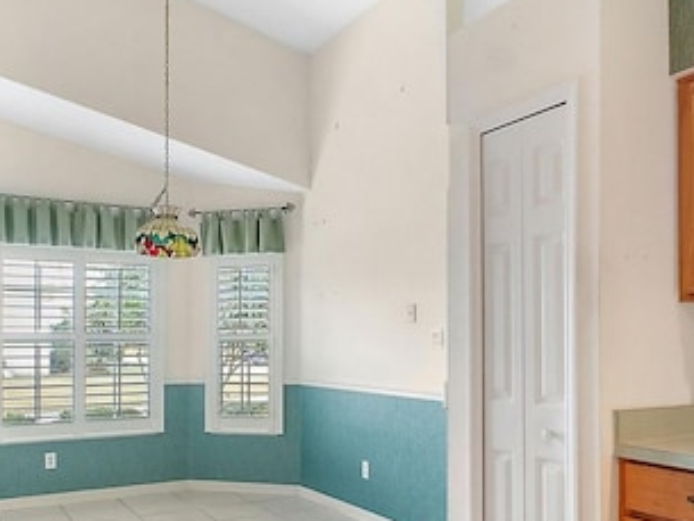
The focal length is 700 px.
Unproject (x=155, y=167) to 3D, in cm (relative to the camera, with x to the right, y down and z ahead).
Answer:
(-150, -71, 571)

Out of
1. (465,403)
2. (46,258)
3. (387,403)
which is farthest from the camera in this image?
(46,258)

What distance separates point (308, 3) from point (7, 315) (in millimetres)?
3059

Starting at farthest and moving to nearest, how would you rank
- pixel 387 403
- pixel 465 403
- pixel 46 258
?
pixel 46 258 → pixel 387 403 → pixel 465 403

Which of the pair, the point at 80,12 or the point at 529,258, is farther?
the point at 80,12

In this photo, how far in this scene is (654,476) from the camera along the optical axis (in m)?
1.98

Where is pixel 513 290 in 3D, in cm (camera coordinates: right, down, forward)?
(60, 11, 246)

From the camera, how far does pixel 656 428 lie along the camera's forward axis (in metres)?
2.16

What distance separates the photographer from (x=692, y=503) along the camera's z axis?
1862 millimetres

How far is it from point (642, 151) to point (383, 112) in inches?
97.1

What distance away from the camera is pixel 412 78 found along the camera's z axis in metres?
4.31

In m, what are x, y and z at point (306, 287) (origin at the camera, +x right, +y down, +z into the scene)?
(-0.31, 0.23, 5.39)

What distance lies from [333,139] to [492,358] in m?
2.94

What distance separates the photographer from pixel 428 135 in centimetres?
413

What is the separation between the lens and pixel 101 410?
5.40 metres

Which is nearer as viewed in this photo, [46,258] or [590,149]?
[590,149]

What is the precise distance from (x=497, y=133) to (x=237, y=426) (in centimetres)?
372

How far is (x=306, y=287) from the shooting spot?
17.7 feet

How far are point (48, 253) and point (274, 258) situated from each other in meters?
1.67

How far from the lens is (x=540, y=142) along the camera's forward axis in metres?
2.41

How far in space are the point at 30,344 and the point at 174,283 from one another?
1163 mm

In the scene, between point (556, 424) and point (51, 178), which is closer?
point (556, 424)

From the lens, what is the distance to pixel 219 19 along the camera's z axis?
17.3ft
